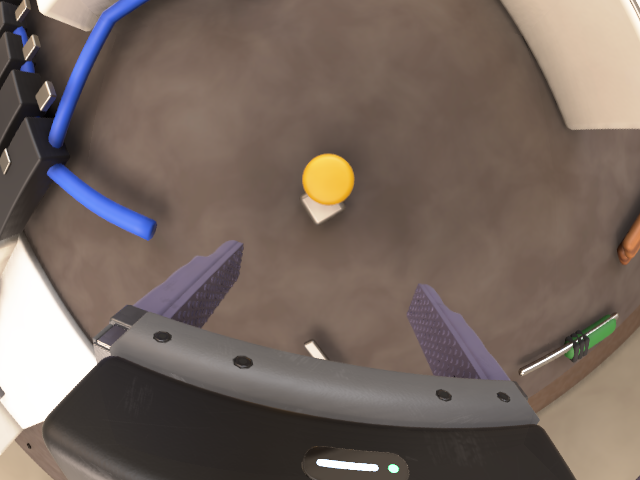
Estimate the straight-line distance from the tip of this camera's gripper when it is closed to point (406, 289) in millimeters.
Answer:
82

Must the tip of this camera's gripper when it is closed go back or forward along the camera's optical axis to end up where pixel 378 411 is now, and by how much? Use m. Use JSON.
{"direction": "back", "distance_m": 0.127}

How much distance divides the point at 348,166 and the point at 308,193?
0.097 feet

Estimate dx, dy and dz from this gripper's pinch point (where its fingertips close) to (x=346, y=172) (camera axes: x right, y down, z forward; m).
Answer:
(0.011, -0.066, -0.006)

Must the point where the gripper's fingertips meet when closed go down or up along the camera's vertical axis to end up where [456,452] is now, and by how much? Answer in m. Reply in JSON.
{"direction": "down", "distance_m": 0.017}

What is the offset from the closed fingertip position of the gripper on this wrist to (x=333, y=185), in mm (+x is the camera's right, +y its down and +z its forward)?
(3, -59, -4)

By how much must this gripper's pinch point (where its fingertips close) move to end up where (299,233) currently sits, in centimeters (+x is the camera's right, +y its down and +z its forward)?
(-2.0, -3.1, 4.0)

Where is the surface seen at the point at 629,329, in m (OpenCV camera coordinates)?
(1.842, 0.533, 1.053)

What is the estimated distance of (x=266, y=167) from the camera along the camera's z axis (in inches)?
8.33

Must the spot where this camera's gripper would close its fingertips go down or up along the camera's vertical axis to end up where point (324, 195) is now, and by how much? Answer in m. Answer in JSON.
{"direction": "up", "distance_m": 0.053}

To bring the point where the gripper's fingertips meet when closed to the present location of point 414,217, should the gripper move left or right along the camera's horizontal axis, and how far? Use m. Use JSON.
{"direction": "right", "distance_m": 0.066}

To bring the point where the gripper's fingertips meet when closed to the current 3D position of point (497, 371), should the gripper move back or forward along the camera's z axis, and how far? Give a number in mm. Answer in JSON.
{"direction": "back", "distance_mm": 88}

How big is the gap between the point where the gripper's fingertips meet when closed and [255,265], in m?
0.07

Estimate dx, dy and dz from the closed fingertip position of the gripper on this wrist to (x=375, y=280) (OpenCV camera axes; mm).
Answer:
(38, 6, 48)

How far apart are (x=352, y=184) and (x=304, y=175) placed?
30 millimetres

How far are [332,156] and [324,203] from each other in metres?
0.03

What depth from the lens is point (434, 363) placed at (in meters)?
0.13

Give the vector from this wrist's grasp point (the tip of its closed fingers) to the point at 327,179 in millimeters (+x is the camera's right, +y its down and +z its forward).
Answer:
(-1, -62, -5)

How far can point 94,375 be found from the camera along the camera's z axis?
43 mm

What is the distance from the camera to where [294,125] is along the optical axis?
0.666 ft
